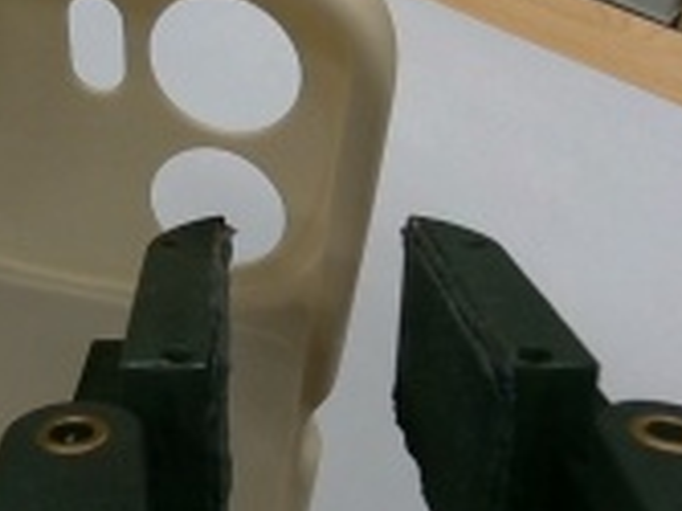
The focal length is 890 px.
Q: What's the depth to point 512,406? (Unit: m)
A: About 0.076 m.
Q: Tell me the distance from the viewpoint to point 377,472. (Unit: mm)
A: About 286 mm.
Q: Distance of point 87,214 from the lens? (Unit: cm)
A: About 12.0 cm.
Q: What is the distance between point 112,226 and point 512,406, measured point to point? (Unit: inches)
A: About 2.6 in.
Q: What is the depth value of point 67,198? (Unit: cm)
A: About 11.8 cm.
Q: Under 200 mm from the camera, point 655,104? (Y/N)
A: N.
